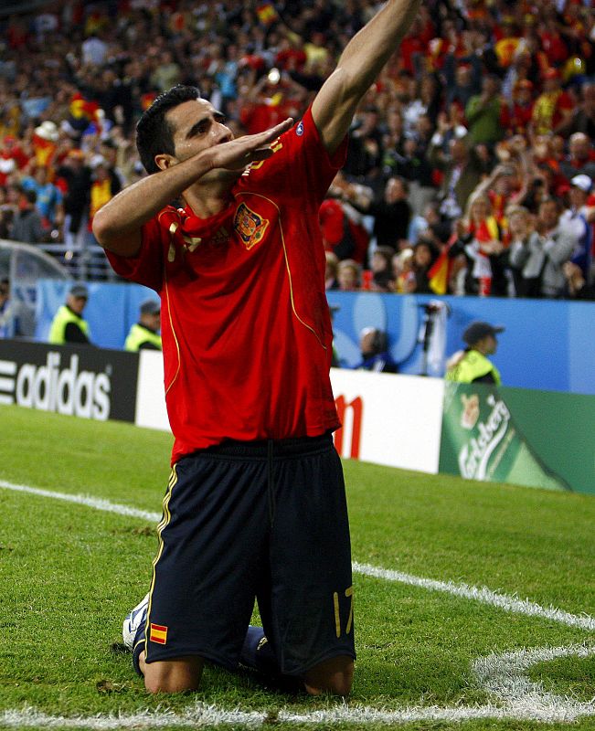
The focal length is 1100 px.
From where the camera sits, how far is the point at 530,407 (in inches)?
343

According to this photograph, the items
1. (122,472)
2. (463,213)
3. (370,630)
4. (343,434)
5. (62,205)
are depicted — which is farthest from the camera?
(62,205)

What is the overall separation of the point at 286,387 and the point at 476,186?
9608 millimetres

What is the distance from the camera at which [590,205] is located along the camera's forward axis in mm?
10820

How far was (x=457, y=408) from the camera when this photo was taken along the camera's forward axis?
9.20m

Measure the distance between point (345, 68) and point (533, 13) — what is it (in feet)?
39.1

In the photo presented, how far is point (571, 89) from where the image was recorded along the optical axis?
13016 millimetres

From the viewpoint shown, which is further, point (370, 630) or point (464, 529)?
point (464, 529)

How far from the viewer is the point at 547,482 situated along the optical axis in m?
8.66

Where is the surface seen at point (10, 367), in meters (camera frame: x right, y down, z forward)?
(-3.52, 0.03, 13.48)

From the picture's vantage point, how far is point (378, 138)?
1427 cm

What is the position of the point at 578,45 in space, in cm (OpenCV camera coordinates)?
(346, -396, 1355)

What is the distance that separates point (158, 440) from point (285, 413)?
733cm

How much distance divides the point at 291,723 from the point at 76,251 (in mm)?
15007

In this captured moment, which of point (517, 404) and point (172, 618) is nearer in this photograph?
point (172, 618)

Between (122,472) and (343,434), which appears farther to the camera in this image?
(343,434)

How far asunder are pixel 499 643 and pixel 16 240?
602 inches

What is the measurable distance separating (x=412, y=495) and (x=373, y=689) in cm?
461

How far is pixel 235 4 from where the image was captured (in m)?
21.0

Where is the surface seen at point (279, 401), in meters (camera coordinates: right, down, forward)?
(-0.06, 0.11, 3.44)

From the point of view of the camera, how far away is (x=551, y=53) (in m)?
13.6

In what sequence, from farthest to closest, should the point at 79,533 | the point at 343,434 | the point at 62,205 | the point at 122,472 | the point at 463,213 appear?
the point at 62,205
the point at 463,213
the point at 343,434
the point at 122,472
the point at 79,533

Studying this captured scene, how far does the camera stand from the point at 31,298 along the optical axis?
15.2 metres
